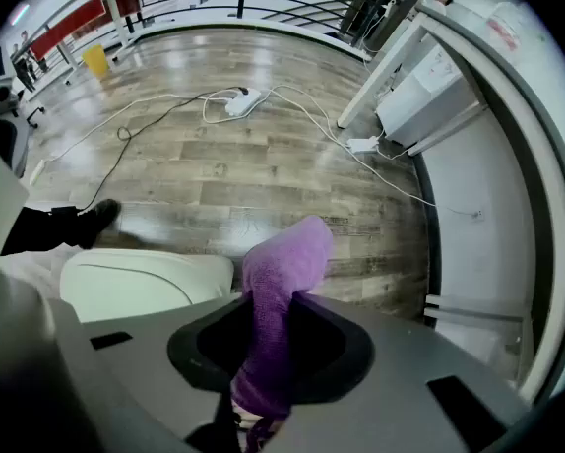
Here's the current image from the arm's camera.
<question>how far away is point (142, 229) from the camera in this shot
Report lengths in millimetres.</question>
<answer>Looks like 440 millimetres.</answer>
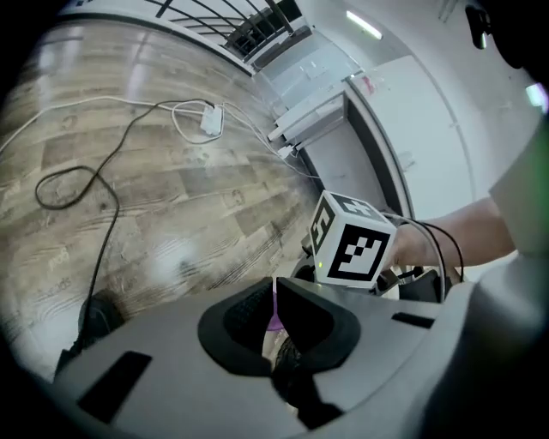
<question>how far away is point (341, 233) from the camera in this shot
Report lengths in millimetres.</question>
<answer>Looks like 98 millimetres.</answer>
